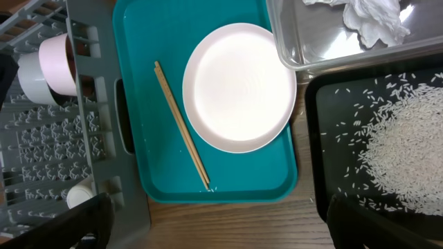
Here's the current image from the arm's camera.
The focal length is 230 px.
For the next grasp on the white tissue at (367,17), shift left or shift right? Reply in plain English.
Right!
If the gripper moves 0.13 m in the direction it points, is it still short of the white tissue at (367,17), or not? (Y/N)
Y
